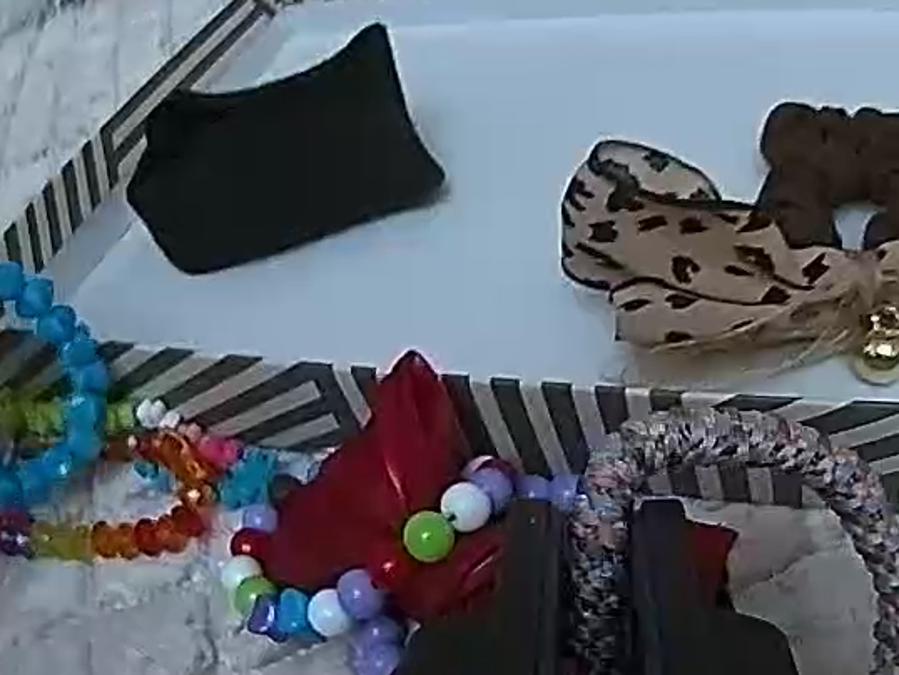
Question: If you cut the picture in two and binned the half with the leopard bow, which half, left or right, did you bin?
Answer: Right

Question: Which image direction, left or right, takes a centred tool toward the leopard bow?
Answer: Right

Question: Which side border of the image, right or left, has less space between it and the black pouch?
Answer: Left

